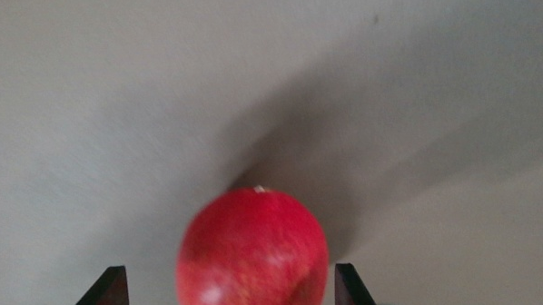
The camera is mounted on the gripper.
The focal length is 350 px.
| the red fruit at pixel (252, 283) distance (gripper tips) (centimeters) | 2.8 |
